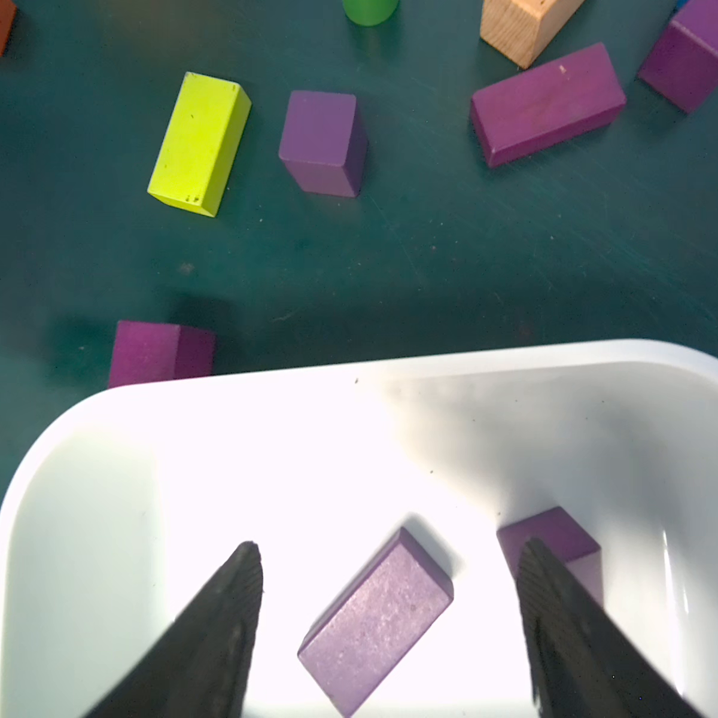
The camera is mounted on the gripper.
> On which side should I place a label so it sits over the purple oblong brick seen at (566, 98), right or left?
Right.
> Which side edge of the frame is the purple oblong brick seen at (566, 98) closest to: left or right?
Right.
